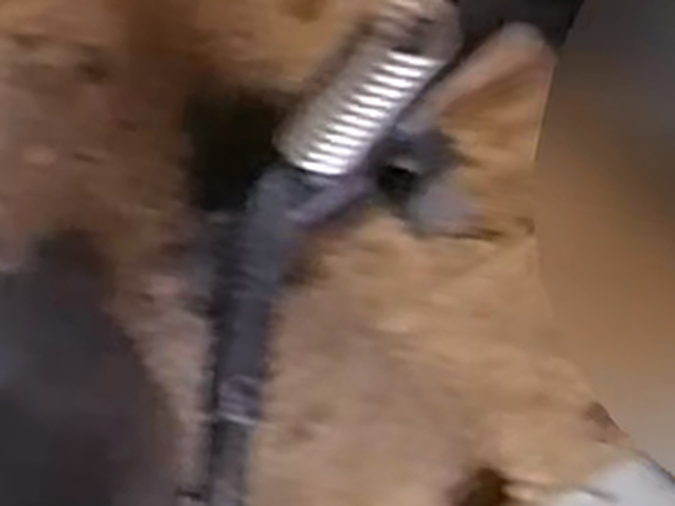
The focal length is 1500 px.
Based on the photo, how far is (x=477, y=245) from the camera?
698 millimetres

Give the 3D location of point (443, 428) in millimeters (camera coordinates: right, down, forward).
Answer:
(43, 73, 637)

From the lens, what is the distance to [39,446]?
1.938 feet

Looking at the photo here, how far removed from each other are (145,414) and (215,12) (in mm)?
235

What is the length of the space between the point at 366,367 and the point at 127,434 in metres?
0.11

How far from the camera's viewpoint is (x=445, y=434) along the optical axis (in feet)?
2.08

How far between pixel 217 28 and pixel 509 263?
0.18 metres

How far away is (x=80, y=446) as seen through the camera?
1.946 ft

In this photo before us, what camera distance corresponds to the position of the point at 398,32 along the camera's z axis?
0.53 m

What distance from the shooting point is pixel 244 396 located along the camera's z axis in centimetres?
55.6

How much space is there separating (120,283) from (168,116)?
3.98 inches

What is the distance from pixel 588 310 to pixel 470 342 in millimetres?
60

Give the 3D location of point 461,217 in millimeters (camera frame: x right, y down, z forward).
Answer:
(55, -16, 705)

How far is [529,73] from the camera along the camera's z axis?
0.75m

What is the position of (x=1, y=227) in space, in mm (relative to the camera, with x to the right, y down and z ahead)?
(-147, -11, 645)

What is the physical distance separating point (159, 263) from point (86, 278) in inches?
1.29

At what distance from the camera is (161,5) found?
74.1 centimetres

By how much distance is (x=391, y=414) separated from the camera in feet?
2.08
